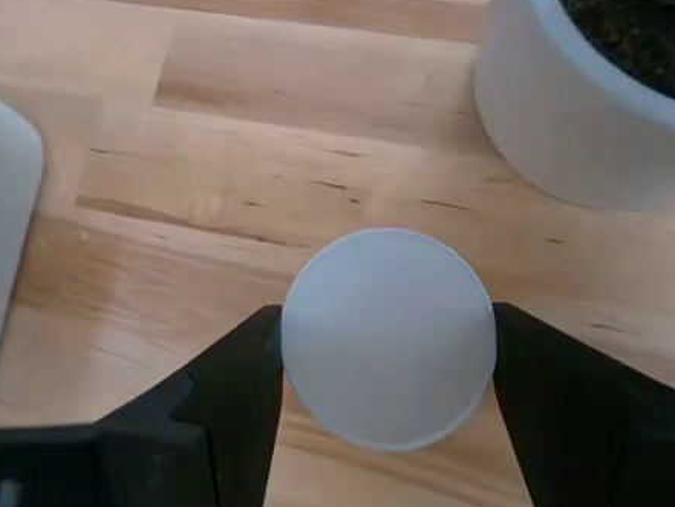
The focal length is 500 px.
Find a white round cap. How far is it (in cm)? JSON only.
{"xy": [388, 317], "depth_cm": 10.6}
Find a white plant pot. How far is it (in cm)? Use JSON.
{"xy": [613, 146], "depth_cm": 12.9}
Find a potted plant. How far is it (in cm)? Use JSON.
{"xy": [649, 71], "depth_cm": 11.7}
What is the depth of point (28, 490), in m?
0.036
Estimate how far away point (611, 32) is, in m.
0.121
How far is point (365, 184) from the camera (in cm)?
18.6
